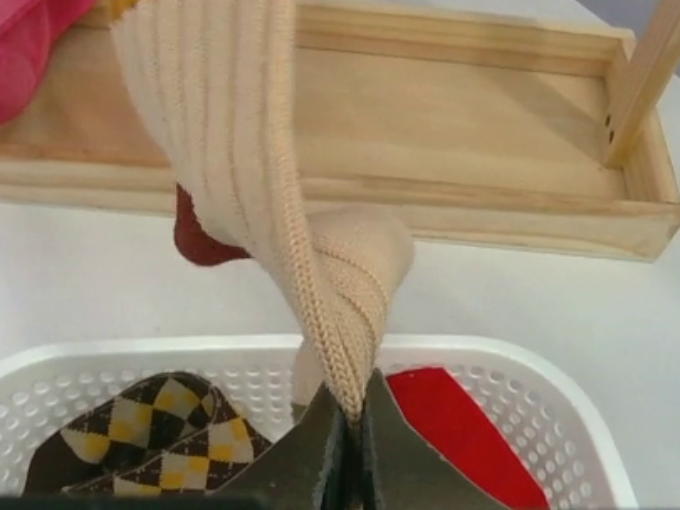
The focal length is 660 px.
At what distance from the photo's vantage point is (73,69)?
61.3 cm

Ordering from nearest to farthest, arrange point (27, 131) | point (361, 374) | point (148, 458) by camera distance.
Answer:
1. point (361, 374)
2. point (148, 458)
3. point (27, 131)

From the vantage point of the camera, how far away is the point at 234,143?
0.403 ft

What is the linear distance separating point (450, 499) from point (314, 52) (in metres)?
0.611

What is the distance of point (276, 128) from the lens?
11.6 centimetres

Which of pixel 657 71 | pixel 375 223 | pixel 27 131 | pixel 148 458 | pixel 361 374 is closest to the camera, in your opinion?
pixel 361 374

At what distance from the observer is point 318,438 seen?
0.100 meters

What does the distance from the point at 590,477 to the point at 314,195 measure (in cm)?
26.8

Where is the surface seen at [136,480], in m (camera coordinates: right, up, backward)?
(-0.106, -0.118, -0.337)

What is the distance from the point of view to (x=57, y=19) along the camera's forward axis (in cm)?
59.3

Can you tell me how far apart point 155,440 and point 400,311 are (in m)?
0.194

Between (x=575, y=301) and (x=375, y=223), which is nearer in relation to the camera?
(x=375, y=223)

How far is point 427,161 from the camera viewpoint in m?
0.563

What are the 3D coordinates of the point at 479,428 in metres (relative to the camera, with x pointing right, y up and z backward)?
(0.076, -0.094, -0.350)

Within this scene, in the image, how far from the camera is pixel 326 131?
1.905 feet

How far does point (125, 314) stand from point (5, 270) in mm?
99

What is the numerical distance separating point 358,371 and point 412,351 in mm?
244

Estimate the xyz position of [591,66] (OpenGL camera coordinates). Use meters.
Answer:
(0.241, 0.180, -0.633)

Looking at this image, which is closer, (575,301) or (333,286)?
(333,286)

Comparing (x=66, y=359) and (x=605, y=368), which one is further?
(x=605, y=368)

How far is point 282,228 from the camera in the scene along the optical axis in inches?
4.71

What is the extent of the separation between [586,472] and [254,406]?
0.633 ft

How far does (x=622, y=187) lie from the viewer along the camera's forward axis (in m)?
0.555
